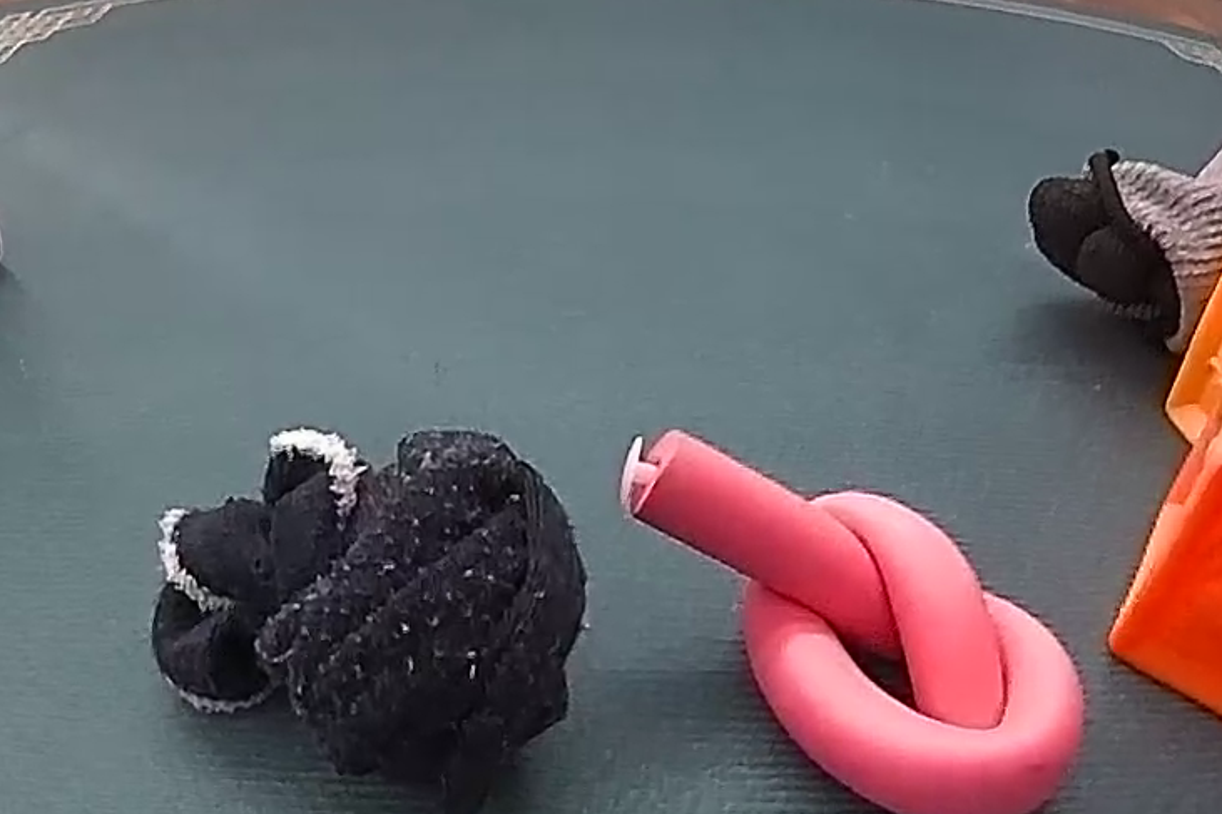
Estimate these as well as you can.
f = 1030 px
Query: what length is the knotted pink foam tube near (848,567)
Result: Roughly 8.0cm at its longest.
